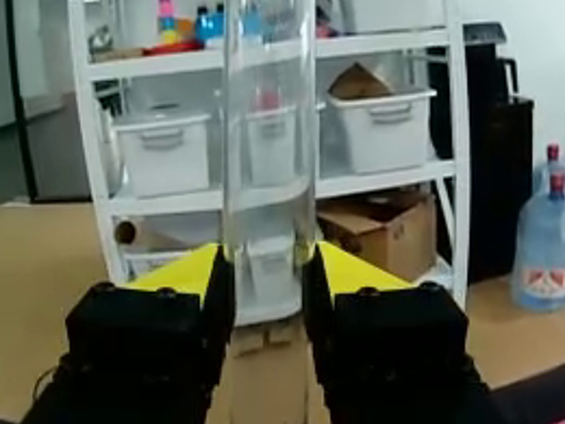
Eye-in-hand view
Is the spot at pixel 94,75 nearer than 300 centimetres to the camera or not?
yes

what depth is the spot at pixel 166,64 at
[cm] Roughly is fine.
121 centimetres

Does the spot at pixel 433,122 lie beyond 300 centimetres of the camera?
no

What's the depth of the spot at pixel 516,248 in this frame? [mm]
1527 millimetres

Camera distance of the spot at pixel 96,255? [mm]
2350 millimetres

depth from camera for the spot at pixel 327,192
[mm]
1362 millimetres

